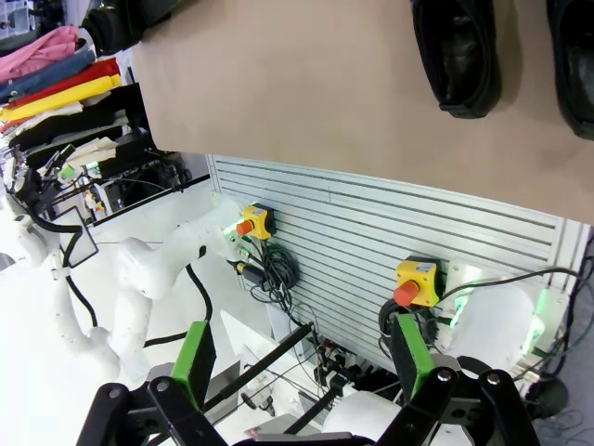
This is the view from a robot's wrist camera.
* **the surface at (157, 288) z-depth:** 83 cm.
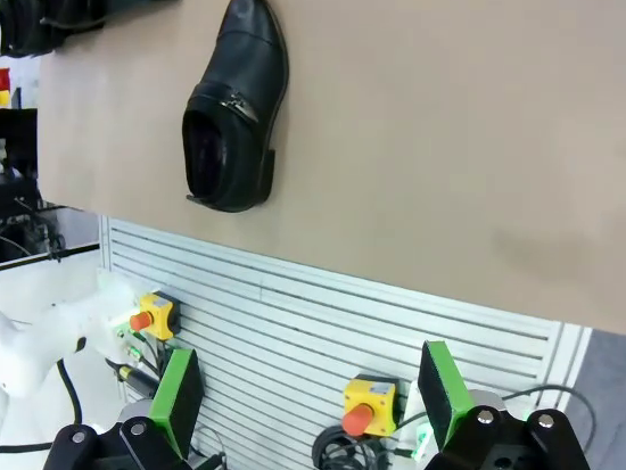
* **the surface at (423, 109) z-depth:** 40 cm.
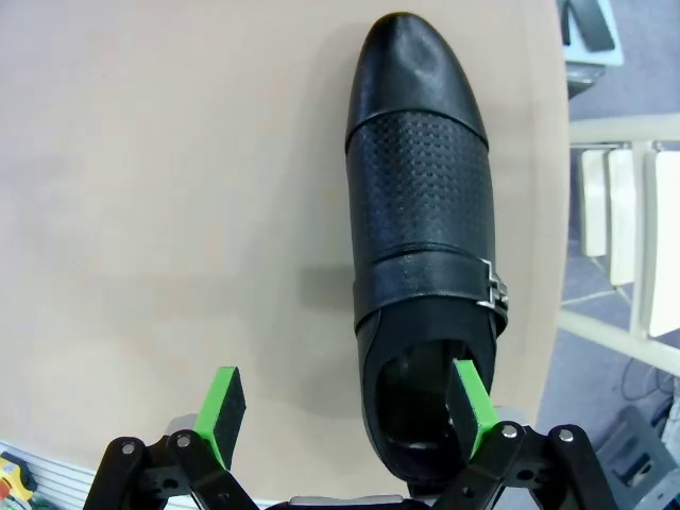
* **the surface at (455, 252) z-depth:** 17 cm.
